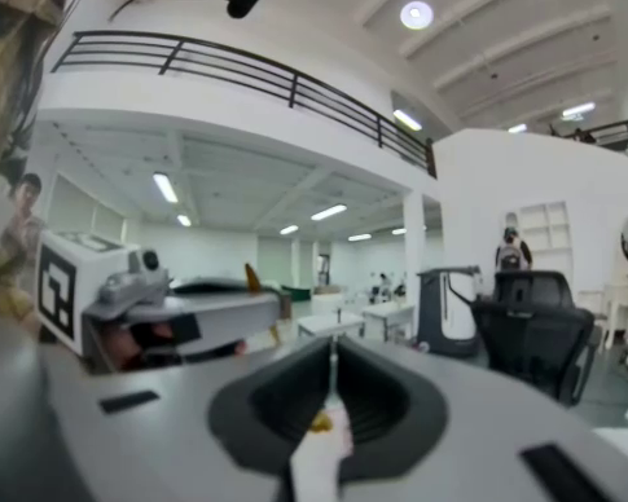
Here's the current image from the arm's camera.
Prompt: Which one is more in the foreground, the spot at (360, 69) or the spot at (266, 207)?
Response: the spot at (360, 69)

Prompt: Which one is more in the foreground, the spot at (383, 230) or the spot at (470, 339)?
Response: the spot at (470, 339)

Prompt: Which one is more in the foreground, the spot at (194, 208) or the spot at (294, 105)?
Response: the spot at (294, 105)

Prompt: Tell me the distance from the camera to the spot at (354, 126). Round it.
Response: 8 feet

Prompt: I'd like to know the distance between the spot at (383, 230) and the spot at (354, 126). Round it.
Response: 14 feet

Prompt: If you measured straight from the spot at (294, 105) to the spot at (266, 207) with a ruler, what would you get? Round it.
Response: 8 feet

Prompt: Find the real distance, not the image one, between the spot at (470, 339) and the spot at (194, 208). Round it.
Response: 18 feet

